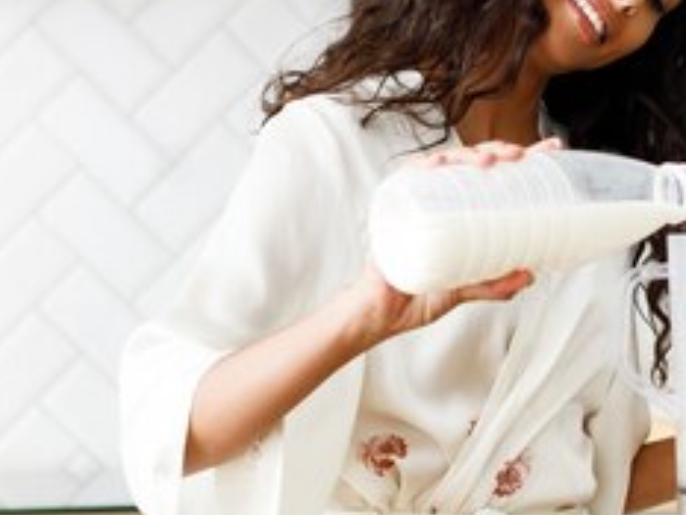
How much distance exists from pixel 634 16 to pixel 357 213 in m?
0.33

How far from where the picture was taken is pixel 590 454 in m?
2.31

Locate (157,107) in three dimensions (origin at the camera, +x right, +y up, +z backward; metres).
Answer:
(-0.28, 0.23, -3.82)

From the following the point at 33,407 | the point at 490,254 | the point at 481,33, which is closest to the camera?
the point at 490,254

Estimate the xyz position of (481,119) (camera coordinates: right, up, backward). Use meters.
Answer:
(0.13, 0.13, -2.38)

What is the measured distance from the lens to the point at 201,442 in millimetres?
1996

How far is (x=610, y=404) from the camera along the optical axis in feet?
7.67

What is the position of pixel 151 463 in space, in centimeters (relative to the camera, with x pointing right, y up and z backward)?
(-15, -17, -201)

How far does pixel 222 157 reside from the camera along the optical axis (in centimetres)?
384

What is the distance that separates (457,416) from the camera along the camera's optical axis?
2.22 m

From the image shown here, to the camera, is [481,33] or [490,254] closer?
[490,254]

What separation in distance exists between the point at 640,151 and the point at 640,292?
163mm

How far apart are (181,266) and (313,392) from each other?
1789mm

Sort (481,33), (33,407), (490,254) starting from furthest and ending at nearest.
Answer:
(33,407)
(481,33)
(490,254)

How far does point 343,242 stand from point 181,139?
1.66m

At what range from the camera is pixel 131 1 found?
3.81 metres

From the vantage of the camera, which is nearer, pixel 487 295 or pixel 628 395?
pixel 487 295

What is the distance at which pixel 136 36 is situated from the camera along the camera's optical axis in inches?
150

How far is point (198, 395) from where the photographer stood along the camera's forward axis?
198cm

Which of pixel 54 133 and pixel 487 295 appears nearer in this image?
pixel 487 295

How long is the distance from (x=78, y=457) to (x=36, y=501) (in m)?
0.43

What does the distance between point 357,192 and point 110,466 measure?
5.45ft

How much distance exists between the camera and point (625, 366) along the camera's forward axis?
1935 mm
